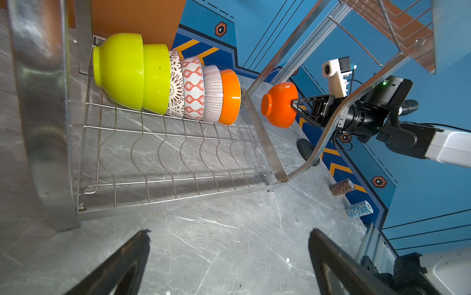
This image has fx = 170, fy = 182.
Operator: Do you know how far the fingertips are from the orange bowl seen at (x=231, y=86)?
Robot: roughly 0.281 m
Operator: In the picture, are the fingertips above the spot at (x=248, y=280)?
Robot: yes
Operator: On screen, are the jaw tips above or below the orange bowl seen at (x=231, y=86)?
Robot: below
